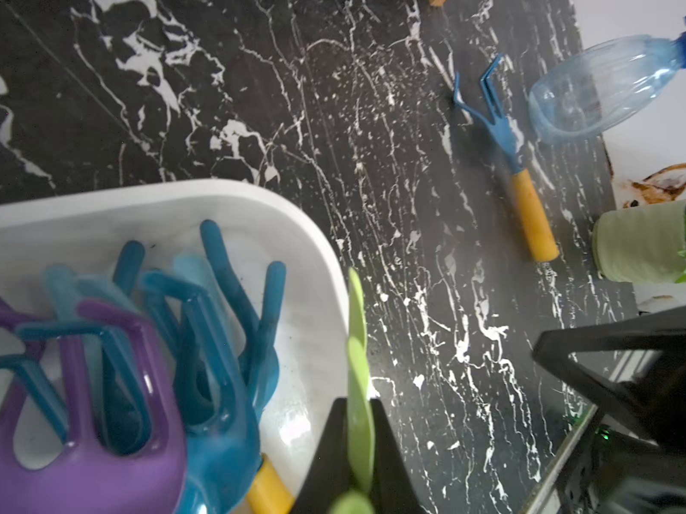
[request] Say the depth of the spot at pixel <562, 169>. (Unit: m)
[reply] ~0.364 m
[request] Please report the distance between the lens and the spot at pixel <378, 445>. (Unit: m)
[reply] ~0.071 m
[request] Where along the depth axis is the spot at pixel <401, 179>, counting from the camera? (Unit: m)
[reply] ~0.232 m
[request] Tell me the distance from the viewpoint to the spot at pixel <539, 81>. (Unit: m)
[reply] ~0.329 m
